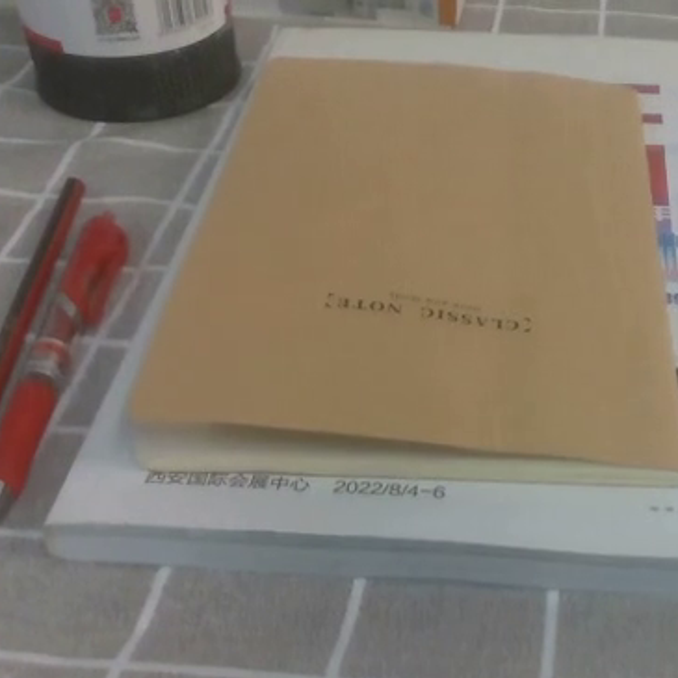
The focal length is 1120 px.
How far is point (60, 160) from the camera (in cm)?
42.1
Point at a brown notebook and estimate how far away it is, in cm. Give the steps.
Location: (418, 286)
Endpoints: (183, 263), (662, 278)
Span in pixels = sqrt((662 - 183)^2 + (278 - 263)^2) = 479 px
Physical span: about 14.1 cm
Distance from the camera = focal length * physical span / span in pixels = 1120 * 14.1 / 479 = 33.0 cm
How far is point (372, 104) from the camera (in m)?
0.400
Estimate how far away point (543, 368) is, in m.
0.303
